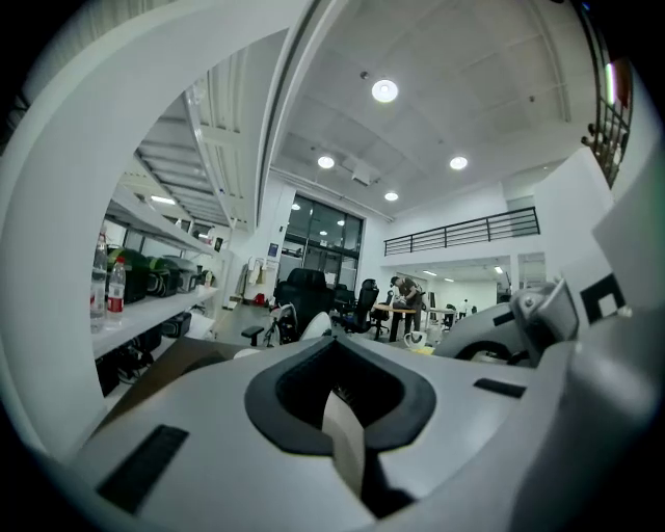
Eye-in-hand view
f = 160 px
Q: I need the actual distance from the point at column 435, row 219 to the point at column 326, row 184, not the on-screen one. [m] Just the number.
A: 4.575
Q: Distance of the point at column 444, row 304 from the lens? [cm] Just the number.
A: 612.0
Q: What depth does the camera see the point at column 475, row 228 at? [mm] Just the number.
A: 3928
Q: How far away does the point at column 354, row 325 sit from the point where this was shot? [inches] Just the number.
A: 86.3
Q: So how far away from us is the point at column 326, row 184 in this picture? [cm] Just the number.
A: 612.3
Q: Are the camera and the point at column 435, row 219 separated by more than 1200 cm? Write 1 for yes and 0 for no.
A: 0
